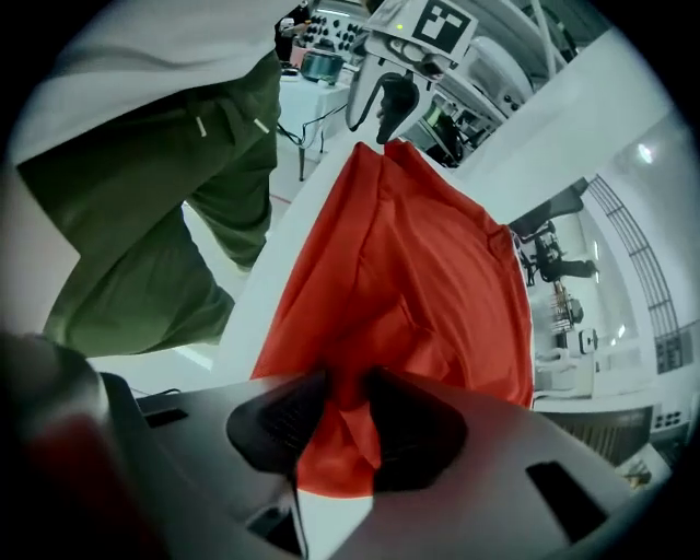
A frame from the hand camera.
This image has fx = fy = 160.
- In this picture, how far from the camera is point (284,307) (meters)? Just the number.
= 0.130
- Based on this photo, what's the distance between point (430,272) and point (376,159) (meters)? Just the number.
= 0.190
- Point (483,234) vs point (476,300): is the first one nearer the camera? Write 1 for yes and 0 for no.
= 0
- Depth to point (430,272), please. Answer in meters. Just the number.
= 0.165
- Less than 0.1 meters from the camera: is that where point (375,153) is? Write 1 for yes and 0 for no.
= 0
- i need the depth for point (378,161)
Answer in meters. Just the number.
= 0.213
